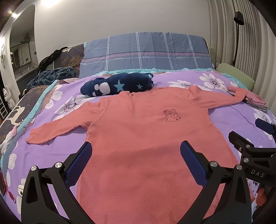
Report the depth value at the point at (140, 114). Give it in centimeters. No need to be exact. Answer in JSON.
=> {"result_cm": 33}
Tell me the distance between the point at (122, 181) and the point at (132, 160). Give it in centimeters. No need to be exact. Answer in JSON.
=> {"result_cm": 5}
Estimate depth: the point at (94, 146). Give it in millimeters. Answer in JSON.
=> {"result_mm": 238}
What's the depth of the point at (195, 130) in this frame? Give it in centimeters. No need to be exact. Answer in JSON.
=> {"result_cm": 26}
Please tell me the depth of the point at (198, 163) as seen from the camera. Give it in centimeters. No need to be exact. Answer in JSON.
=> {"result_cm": 7}
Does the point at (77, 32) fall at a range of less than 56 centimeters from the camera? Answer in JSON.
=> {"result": false}
